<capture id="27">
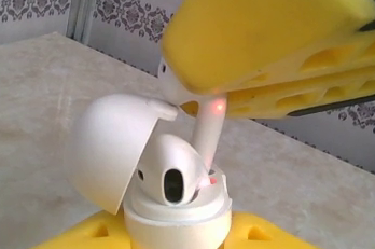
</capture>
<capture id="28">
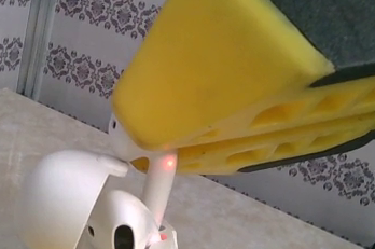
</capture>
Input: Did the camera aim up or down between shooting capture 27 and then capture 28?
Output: Up
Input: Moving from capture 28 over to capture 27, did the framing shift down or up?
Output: Down
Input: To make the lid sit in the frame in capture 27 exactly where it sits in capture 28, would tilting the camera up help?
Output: Yes
